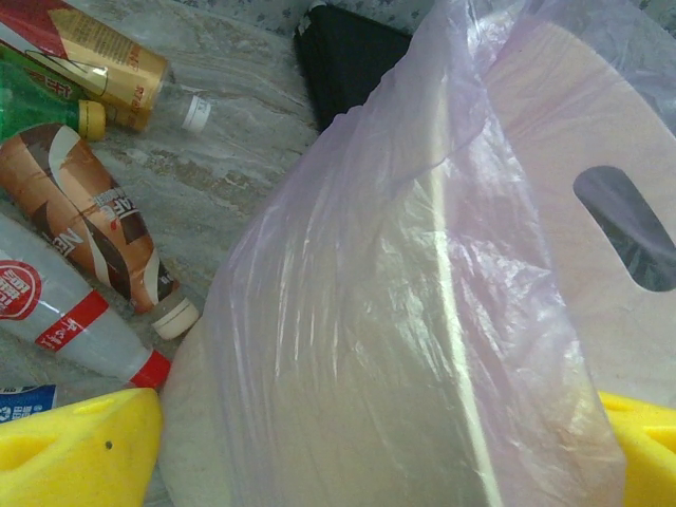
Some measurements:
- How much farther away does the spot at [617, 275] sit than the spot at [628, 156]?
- roughly 1.7 inches
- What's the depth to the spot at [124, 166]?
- roughly 13.8 inches
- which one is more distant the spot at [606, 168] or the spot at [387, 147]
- the spot at [606, 168]
